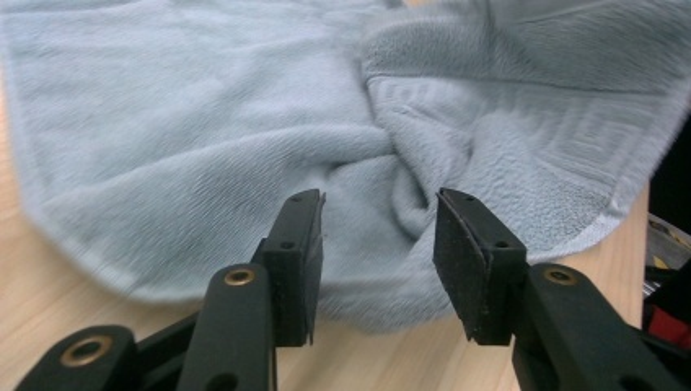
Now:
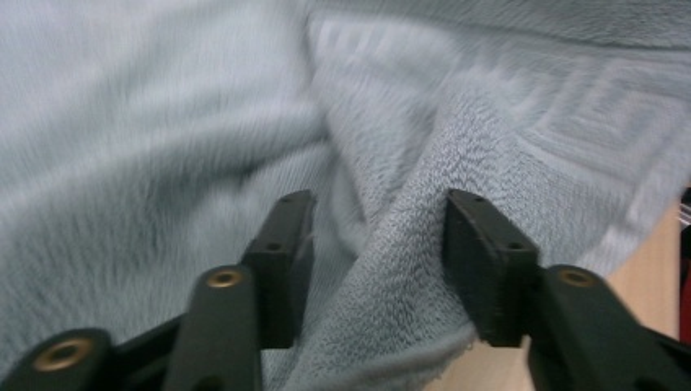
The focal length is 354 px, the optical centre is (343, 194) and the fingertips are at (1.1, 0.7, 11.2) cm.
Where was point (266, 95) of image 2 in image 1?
[340, 118]
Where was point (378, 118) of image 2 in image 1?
[430, 143]
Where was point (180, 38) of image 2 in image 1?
[275, 71]
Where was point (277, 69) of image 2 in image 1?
[347, 102]
